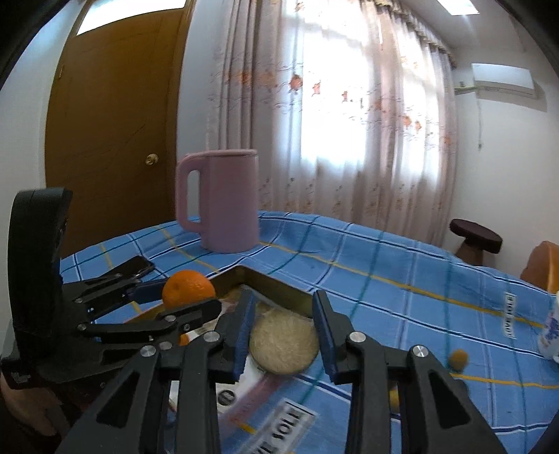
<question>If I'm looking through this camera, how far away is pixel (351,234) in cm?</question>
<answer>Depth: 42.5 cm.</answer>
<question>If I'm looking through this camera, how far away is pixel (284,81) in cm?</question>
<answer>Depth: 90.8 cm.</answer>
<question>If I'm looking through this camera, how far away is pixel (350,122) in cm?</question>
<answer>Depth: 113.7 cm.</answer>
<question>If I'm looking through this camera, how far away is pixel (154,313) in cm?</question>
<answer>Depth: 19.9 cm.</answer>
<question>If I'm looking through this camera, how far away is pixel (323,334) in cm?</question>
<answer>Depth: 8.3 cm.</answer>
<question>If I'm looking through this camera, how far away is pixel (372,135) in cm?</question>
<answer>Depth: 118.0 cm.</answer>
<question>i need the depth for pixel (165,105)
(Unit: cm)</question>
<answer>I'd say 79.9 cm.</answer>
